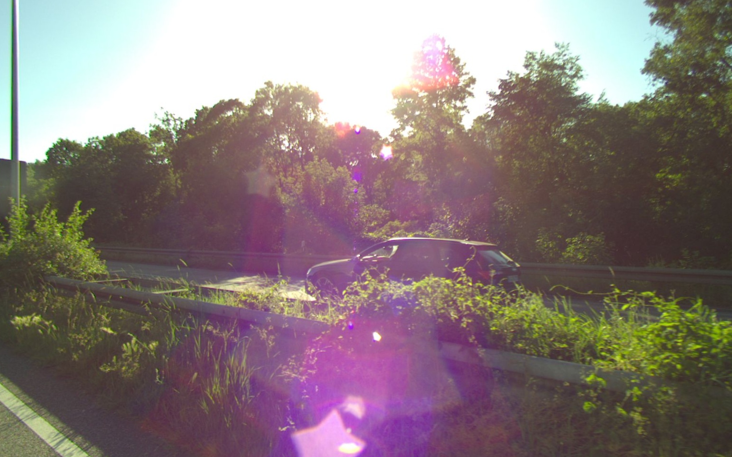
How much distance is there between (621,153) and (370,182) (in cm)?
3956

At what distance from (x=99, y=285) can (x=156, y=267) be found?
19267 millimetres

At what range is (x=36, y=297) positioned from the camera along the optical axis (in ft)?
25.8

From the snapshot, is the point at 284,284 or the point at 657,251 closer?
the point at 284,284

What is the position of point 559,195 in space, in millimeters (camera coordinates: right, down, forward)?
(10122, -1677, 25294)

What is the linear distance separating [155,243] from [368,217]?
49.4 ft

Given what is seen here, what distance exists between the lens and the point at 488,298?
8007mm

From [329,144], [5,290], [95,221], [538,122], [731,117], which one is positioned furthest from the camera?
[329,144]

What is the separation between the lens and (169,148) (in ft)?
249

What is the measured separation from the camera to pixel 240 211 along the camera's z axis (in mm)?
25802

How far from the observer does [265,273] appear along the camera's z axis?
759 inches

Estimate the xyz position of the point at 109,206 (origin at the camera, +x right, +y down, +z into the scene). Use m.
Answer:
(-22.22, -1.81, 40.36)

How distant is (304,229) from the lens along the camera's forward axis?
24685mm

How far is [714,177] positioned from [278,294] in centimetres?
1693

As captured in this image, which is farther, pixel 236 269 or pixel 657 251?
pixel 657 251

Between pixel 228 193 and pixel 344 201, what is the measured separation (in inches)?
248

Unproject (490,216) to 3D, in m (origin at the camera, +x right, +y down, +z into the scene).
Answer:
(5.09, -0.47, 19.77)

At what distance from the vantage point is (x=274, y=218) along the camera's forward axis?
1000 inches

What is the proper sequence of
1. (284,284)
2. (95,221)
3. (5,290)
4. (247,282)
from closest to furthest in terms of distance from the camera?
(5,290), (284,284), (247,282), (95,221)

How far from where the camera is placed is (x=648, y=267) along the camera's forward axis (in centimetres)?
1186

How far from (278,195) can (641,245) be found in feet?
64.8

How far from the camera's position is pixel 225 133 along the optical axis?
169ft

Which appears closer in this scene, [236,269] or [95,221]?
[236,269]
